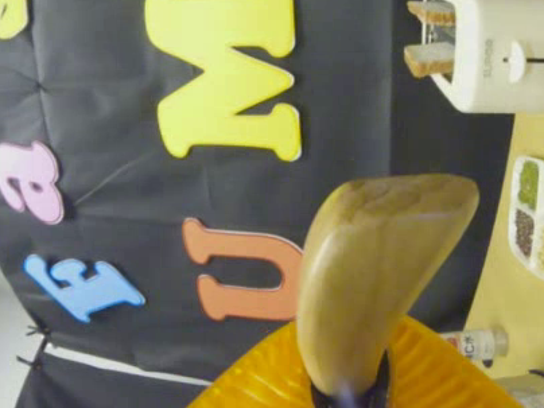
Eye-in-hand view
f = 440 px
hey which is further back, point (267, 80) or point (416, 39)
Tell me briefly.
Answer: point (267, 80)
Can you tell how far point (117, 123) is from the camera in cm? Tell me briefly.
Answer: 83 cm or so.
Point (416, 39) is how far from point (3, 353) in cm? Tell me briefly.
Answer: About 172 cm.
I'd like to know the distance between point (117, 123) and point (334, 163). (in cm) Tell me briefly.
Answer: ~45 cm
